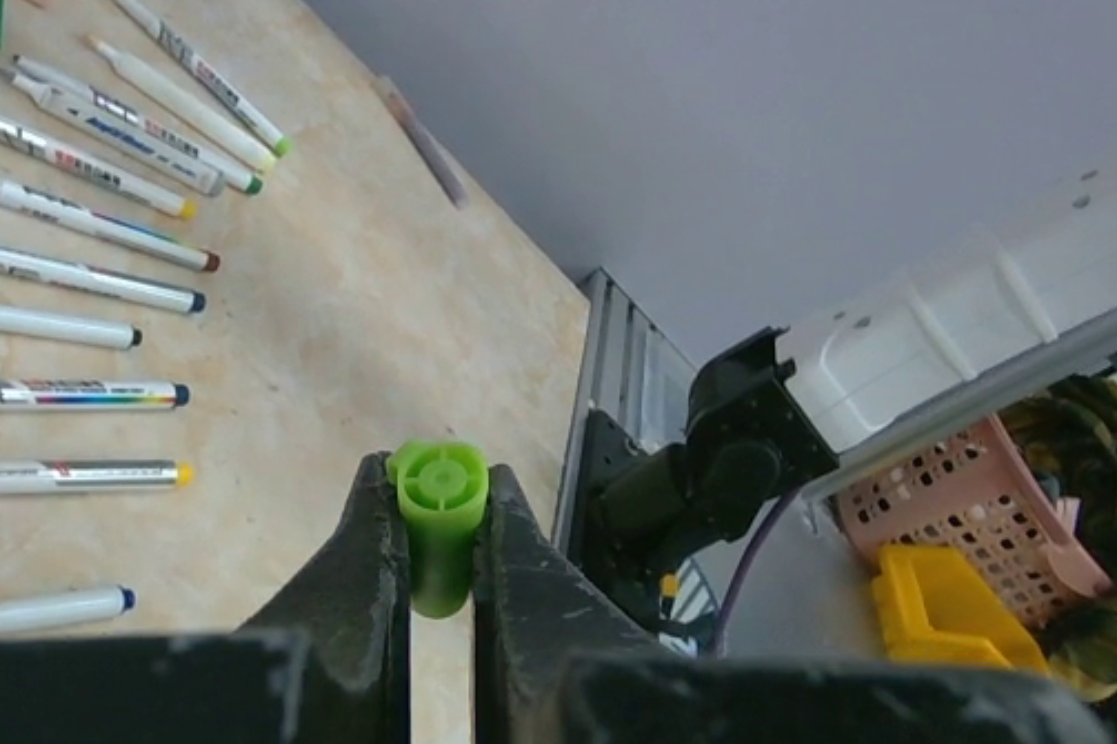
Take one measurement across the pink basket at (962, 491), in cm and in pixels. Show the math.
Physical size ≈ 18.8 cm
Edge pixels: (909, 458), (1023, 622)
Apparent size = √((1023 - 909)² + (622 - 458)²) = 200 px
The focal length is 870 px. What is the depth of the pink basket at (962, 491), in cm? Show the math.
Distance = focal length · physical size / apparent size = 870 · 18.8 / 200 = 81.8 cm
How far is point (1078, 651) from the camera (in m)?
0.807
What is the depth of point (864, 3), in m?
0.632
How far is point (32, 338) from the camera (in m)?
0.319
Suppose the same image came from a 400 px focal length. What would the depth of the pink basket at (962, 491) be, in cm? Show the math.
Distance = focal length · physical size / apparent size = 400 · 18.8 / 200 = 37.6 cm
